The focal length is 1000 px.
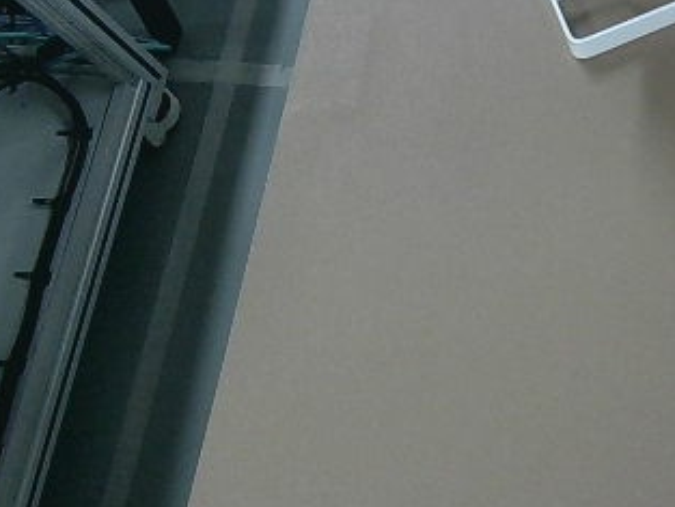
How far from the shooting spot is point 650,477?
0.34 m

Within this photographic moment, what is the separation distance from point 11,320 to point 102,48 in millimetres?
365

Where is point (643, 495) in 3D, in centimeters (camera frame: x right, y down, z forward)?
(10.4, 8.2, 33.8)

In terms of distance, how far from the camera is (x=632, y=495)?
34.0cm

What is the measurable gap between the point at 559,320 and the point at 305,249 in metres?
0.11

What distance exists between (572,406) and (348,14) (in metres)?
0.19

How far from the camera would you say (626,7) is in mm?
392

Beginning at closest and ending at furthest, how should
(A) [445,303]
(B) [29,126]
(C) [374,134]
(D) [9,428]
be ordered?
(A) [445,303] → (C) [374,134] → (D) [9,428] → (B) [29,126]

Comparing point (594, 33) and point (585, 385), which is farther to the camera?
point (594, 33)

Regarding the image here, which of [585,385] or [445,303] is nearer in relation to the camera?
[585,385]

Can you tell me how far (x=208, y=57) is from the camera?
1.51 m

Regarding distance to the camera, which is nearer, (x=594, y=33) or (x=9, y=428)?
(x=594, y=33)

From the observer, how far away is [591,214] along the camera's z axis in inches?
14.63

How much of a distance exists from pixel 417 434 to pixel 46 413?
0.99m

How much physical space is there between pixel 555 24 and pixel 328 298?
0.14 meters

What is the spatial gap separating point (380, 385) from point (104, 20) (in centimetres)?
100.8

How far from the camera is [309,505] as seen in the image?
0.38 metres

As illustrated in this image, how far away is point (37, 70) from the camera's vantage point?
1.40 metres

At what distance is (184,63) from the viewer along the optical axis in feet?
4.97

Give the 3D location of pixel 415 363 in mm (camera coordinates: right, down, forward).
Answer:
(29, 41, 378)

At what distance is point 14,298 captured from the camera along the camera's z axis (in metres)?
1.33

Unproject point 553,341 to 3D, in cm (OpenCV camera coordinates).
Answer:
(7.9, 3.2, 36.3)

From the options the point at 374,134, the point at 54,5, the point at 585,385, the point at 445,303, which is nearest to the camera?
the point at 585,385
